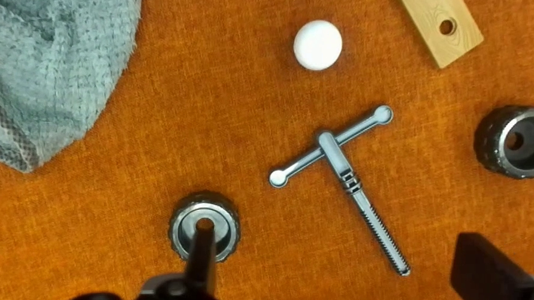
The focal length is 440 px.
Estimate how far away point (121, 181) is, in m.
0.367
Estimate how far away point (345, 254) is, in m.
0.393
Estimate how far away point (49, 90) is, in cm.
31.8
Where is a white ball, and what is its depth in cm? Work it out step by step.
Position in the image: (317, 45)
Opposite edges: (317, 20), (317, 70)
Size in the image = 70 - 20 = 50 px
Real size: about 3.6 cm
Distance from the camera = focal length * real size / size in the image = 440 * 3.6 / 50 = 31.7 cm
